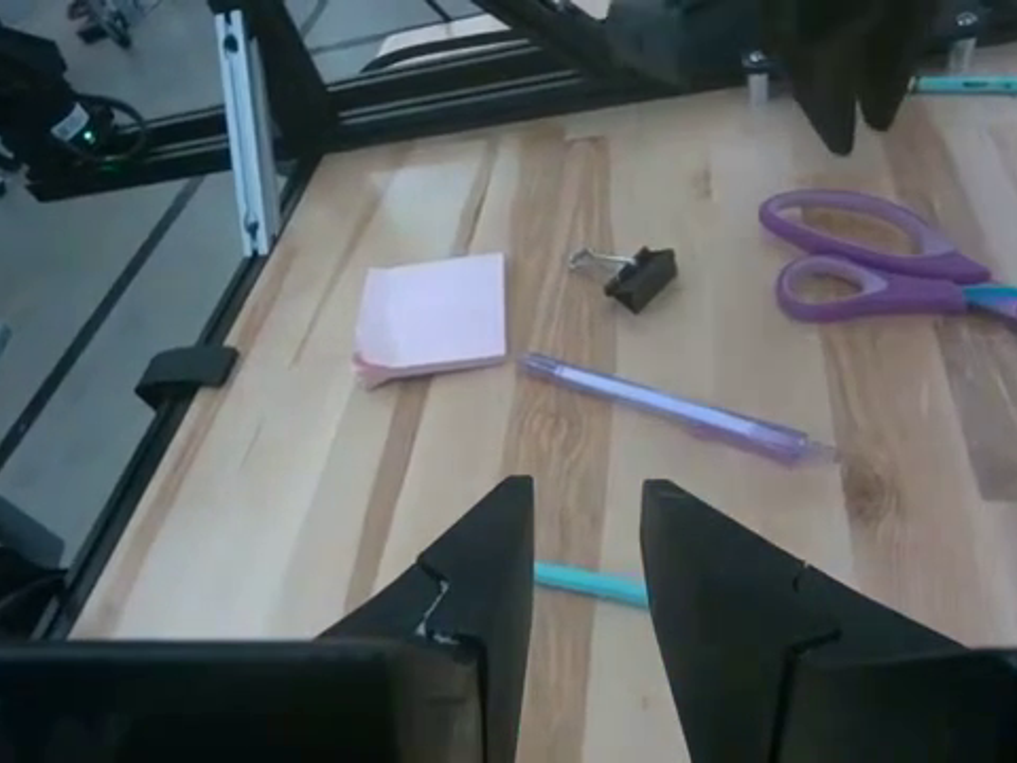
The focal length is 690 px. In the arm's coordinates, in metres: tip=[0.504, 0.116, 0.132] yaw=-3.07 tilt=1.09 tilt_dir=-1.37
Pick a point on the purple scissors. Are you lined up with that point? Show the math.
Purple scissors: at (929, 282)
Spot straight below the gripper: (663, 734)
Gap right in the image ≈ 0.133 m
Gap up in the image ≈ 0.165 m
Image right, in the arm's axes = (cos(yaw), sin(yaw)) = (cos(-3.07), sin(-3.07)) = (-0.997, -0.072)
Image up, in the arm's axes = (-sin(yaw), cos(yaw)) = (0.072, -0.997)
Move = gap right × image right + gap up × image up = 0.133 × (-0.997, -0.072) + 0.165 × (0.072, -0.997) = (-0.121, -0.174) m
Target = tip + move = (0.504, 0.116) + (-0.121, -0.174) = (0.383, -0.058) m
Length of the move = √((-0.121)² + (-0.174)²) = 0.212 m
Lined up (within 0.02 m)? 0.212 ≥ 0.02, so no
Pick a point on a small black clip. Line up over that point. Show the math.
Small black clip: at (645, 274)
Spot straight below the gripper: (663, 734)
Gap right in the image ≈ 0.017 m, after correcting for the viewing angle (in raw pixels, the point is left of the landing spot)
Gap up in the image ≈ 0.194 m
Image right, in the arm's axes = (cos(yaw), sin(yaw)) = (cos(-3.07), sin(-3.07)) = (-0.997, -0.072)
Image up, in the arm's axes = (-sin(yaw), cos(yaw)) = (0.072, -0.997)
Move = gap right × image right + gap up × image up = 0.017 × (-0.997, -0.072) + 0.194 × (0.072, -0.997) = (-0.003, -0.195) m
Target = tip + move = (0.504, 0.116) + (-0.003, -0.195) = (0.501, -0.079) m
Length of the move = √((-0.003)² + (-0.195)²) = 0.195 m
Lined up before moving (within 0.02 m)? 0.195 ≥ 0.02, so no
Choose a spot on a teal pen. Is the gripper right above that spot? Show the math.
Teal pen: at (937, 85)
Spot straight below the gripper: (663, 734)
Gap right in the image ≈ 0.187 m
Gap up in the image ≈ 0.306 m
Image right, in the arm's axes = (cos(yaw), sin(yaw)) = (cos(-3.07), sin(-3.07)) = (-0.997, -0.072)
Image up, in the arm's axes = (-sin(yaw), cos(yaw)) = (0.072, -0.997)
Move = gap right × image right + gap up × image up = 0.187 × (-0.997, -0.072) + 0.306 × (0.072, -0.997) = (-0.164, -0.319) m
Target = tip + move = (0.504, 0.116) + (-0.164, -0.319) = (0.340, -0.203) m
Length of the move = √((-0.164)² + (-0.319)²) = 0.359 m
Lined up (within 0.02 m)? 0.359 ≥ 0.02, so no
